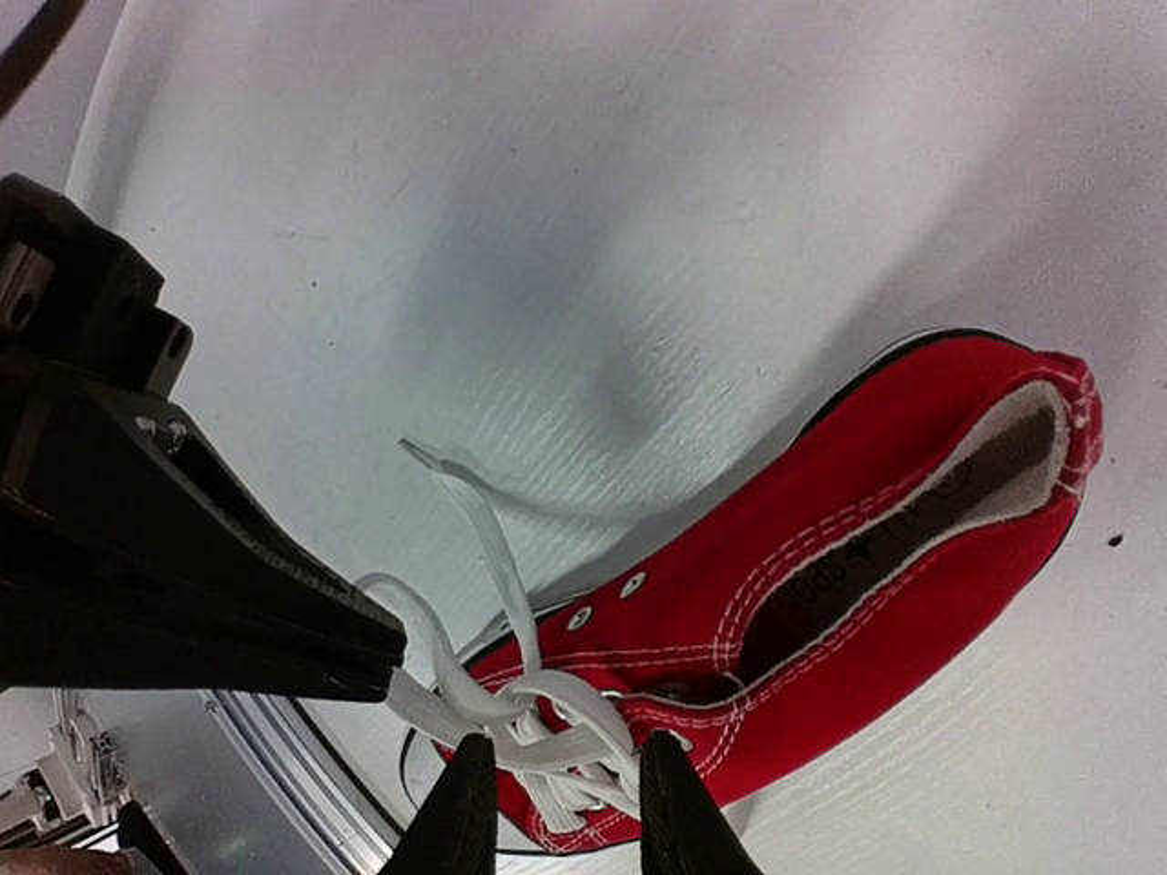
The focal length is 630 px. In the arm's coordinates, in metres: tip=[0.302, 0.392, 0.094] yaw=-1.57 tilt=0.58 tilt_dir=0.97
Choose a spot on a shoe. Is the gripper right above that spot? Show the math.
Shoe: pixel (759, 638)
Going straight down, the gripper lands at: (658, 665)
Error right in the picture ~ 0.020 m
Error up in the picture ~ 0.008 m
Picture right, in the arm's axes = (cos(yaw), sin(yaw)) = (cos(-1.57), sin(-1.57)) = (0.001, -1.000)
Picture up, in the arm's axes = (-sin(yaw), cos(yaw)) = (1.000, 0.001)
Move = error right * picture right + error up * picture up = 0.020 * (0.001, -1.000) + 0.008 * (1.000, 0.001) = (0.008, -0.020) m
Goal = tip + move = (0.302, 0.392) + (0.008, -0.020) = (0.310, 0.372) m
Length of the move = sqrt(0.008**2 + (-0.020)**2) = 0.022 m
Lined up (within 0.02 m)? 0.022 >= 0.02, so no
